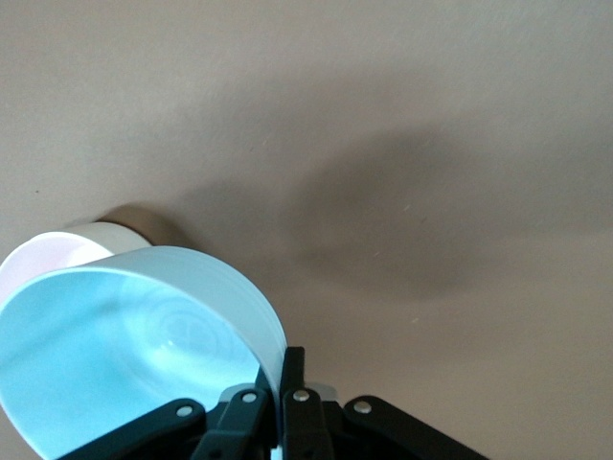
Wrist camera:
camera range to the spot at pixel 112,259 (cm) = 12.8
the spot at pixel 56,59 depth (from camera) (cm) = 24.7
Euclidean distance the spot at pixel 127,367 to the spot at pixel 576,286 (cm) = 27.0
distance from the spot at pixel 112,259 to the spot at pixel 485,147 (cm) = 20.1
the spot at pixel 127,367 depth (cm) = 17.3
